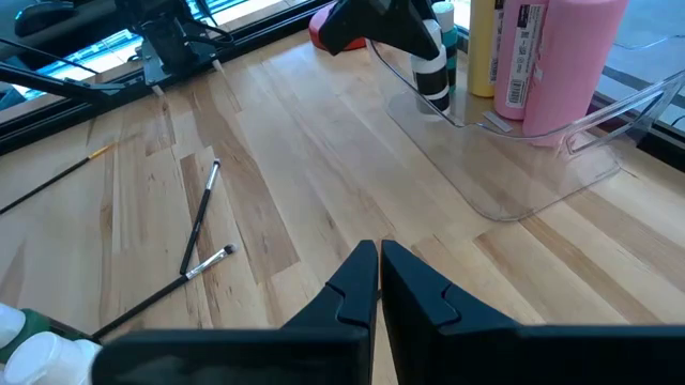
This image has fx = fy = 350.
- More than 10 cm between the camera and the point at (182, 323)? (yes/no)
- Yes.
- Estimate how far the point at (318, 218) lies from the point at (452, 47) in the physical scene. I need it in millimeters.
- 239 mm.
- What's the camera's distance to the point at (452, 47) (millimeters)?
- 378 mm.
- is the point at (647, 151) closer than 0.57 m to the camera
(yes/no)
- Yes.
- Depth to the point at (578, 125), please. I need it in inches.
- 8.7 in.
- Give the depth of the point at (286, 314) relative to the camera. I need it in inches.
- 10.9 in.
